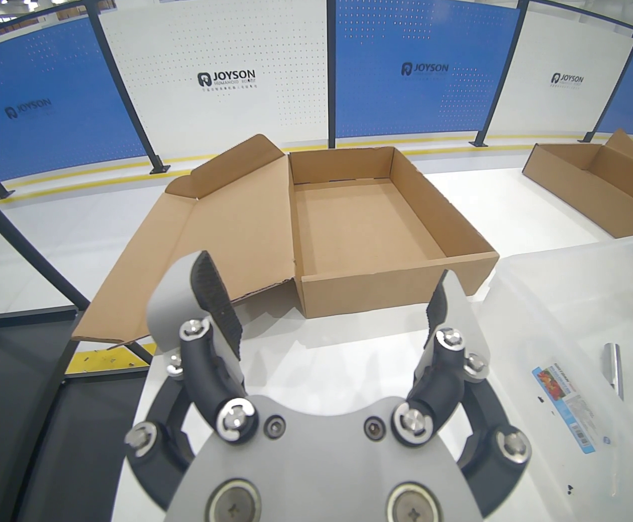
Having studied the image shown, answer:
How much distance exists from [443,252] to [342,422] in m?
0.337

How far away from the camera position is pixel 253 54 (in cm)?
133.3

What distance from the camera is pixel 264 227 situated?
0.307m

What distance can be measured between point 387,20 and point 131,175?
6.180 feet

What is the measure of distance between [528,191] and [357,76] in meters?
1.532

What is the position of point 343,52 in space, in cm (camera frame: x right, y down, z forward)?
(16.8, -129.5, 142.9)

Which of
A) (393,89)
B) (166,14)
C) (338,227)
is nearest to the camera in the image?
(338,227)

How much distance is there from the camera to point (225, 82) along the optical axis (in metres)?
1.393

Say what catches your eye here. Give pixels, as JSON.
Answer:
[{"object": "printed label", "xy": [567, 401]}]

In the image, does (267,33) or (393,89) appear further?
(393,89)

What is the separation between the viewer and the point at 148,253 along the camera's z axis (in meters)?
0.344

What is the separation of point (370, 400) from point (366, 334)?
2.53 inches

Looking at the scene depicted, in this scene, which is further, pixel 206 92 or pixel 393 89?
pixel 393 89

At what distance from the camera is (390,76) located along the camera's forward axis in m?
1.593

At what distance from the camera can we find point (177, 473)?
0.199 ft

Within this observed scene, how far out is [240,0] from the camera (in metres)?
1.147

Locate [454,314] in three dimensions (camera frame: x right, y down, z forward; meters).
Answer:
(0.053, 0.021, 0.093)

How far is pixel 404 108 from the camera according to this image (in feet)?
5.831
